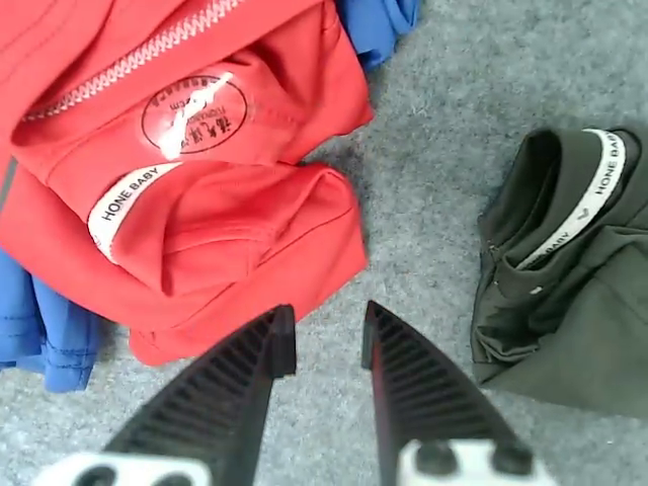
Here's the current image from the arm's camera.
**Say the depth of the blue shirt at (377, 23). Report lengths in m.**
Roughly 0.138 m

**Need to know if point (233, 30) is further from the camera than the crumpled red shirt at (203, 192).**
No

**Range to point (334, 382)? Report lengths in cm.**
Roughly 21.1 cm

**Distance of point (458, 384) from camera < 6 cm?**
No

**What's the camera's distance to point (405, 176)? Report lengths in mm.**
Roughly 178 mm

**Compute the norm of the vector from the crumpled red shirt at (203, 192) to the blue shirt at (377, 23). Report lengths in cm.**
Roughly 7.8 cm

